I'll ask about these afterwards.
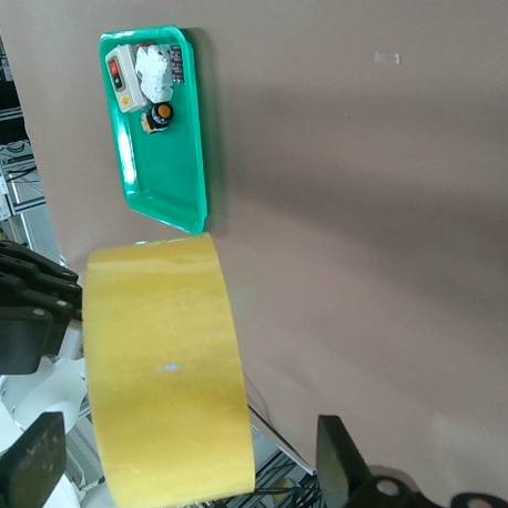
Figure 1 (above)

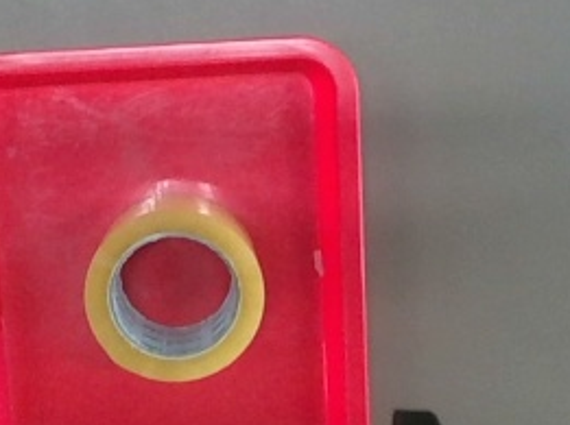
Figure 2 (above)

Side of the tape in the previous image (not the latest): left.
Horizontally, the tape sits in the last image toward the left.
